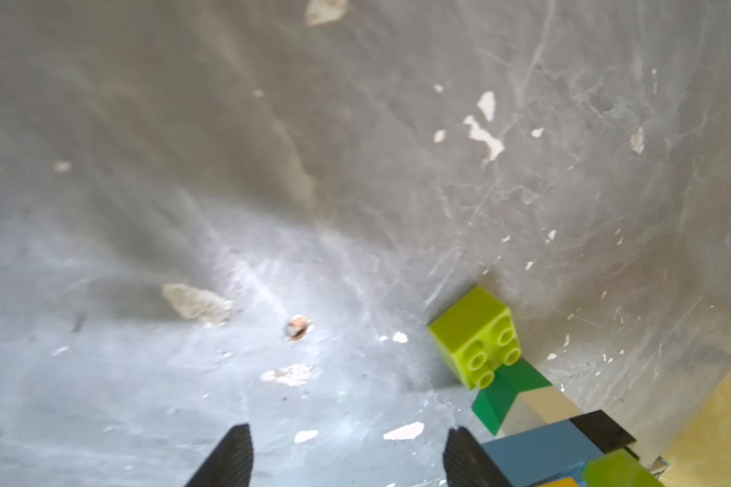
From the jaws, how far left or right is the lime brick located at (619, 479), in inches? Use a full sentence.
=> I need to move sideways to line up with the lime brick located at (619, 479), and the move is 4.7 in to the right.
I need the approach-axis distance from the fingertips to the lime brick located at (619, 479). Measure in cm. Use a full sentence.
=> The along-axis distance from the fingertips to the lime brick located at (619, 479) works out to 3.1 cm.
